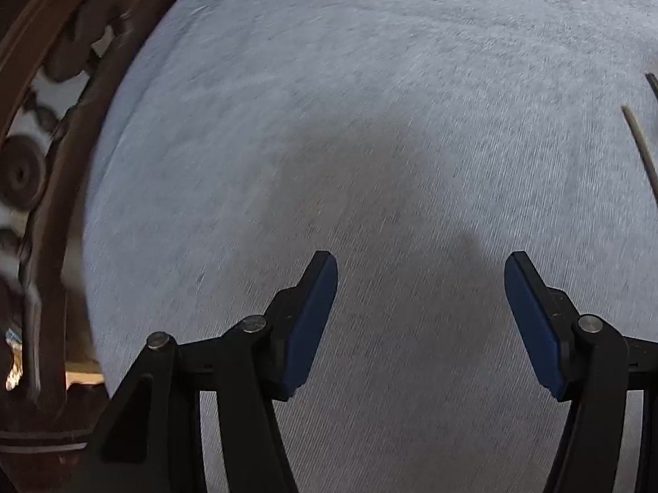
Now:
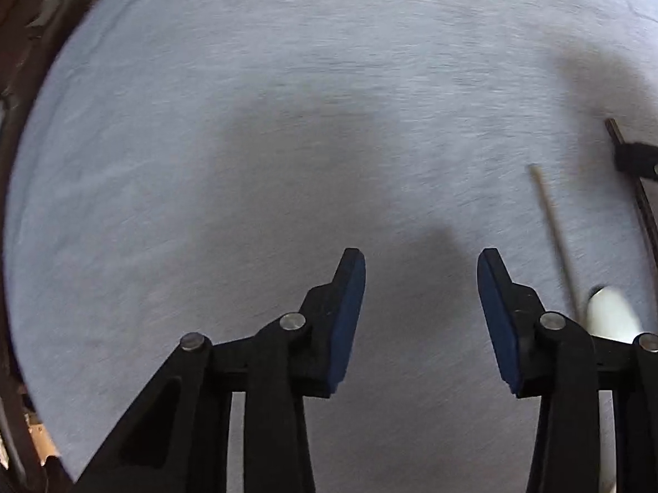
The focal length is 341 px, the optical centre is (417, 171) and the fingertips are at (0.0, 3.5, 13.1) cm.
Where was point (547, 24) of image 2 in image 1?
[624, 15]
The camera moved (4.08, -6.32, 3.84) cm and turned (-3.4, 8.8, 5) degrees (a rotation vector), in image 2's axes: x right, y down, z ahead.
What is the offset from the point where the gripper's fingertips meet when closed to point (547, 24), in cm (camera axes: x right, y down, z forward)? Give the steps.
Match in image 1: (624, 15)
Lens distortion: too large to triangulate
Depth by eye ~ 22.3 cm
Right of the camera ~ 9.7 cm
Down from the camera ~ -10.9 cm
From the fingertips = (right, down, depth) - fingertips = (9.7, -10.9, 22.3) - (0.0, 3.5, 13.1) = (9.7, -14.4, 9.2) cm
Would closing now pinch that exact spot? no
